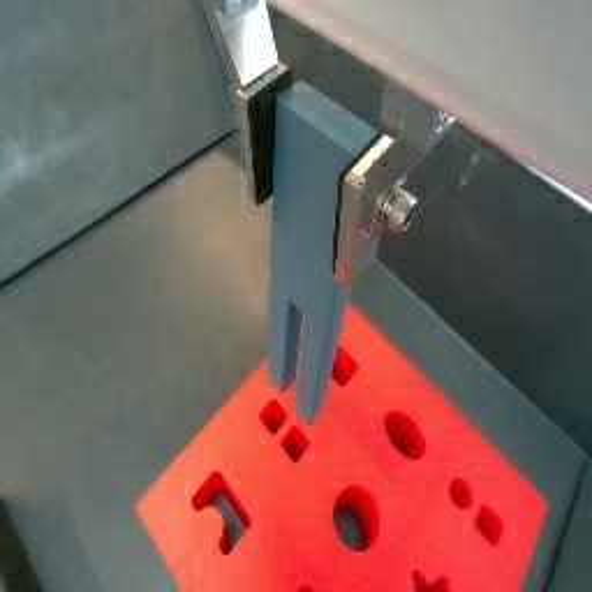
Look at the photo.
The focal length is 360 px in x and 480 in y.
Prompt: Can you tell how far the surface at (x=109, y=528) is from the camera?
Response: It's about 29.9 centimeters away.

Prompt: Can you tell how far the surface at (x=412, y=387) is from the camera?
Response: It's about 32.5 centimeters away.

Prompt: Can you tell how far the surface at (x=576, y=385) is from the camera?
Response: It's about 34.8 centimeters away.

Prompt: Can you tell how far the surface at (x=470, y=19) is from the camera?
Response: It's about 6.4 centimeters away.

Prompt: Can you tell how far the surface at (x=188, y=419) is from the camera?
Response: It's about 34.7 centimeters away.

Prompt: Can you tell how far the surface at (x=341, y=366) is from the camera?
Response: It's about 35.5 centimeters away.

